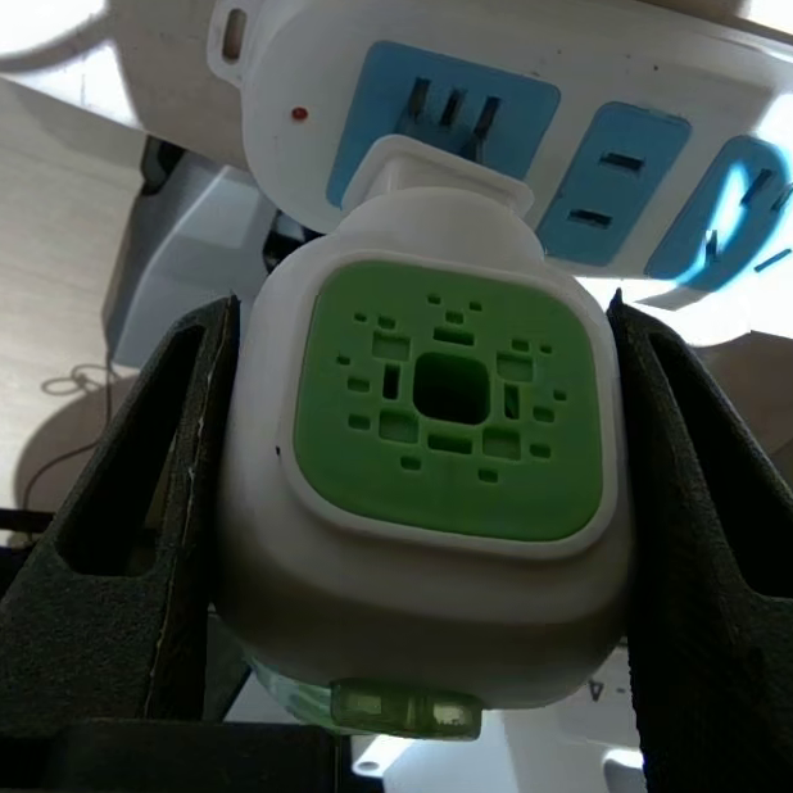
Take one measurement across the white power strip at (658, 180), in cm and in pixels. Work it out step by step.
Real span ≈ 5.5 cm
Opposite edges: (635, 277), (699, 20)
Span in pixels = √((699 - 635)² + (277 - 20)²) = 265 px
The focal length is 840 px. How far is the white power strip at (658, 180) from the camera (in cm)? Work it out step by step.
Distance from the camera = focal length × real span / span in pixels = 840 × 5.5 / 265 = 17.4 cm
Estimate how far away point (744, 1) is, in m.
0.171
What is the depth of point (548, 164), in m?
0.173
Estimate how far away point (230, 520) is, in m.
0.087
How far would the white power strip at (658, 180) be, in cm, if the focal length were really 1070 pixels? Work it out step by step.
Distance from the camera = focal length × real span / span in pixels = 1070 × 5.5 / 265 = 22.2 cm
